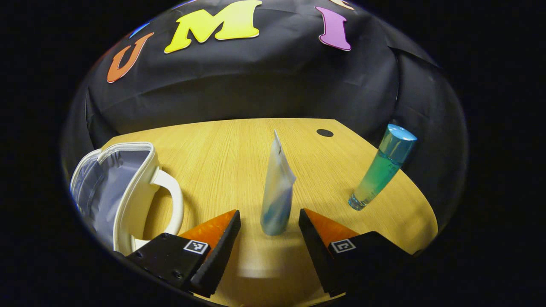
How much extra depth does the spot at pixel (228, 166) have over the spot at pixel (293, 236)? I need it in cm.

10.8

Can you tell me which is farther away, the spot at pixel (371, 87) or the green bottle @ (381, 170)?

spot at pixel (371, 87)

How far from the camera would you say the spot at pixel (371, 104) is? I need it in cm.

51.9

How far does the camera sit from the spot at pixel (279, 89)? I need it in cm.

43.4

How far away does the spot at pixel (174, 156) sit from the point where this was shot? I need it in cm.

26.0

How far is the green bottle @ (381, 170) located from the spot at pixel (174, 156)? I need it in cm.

38.2

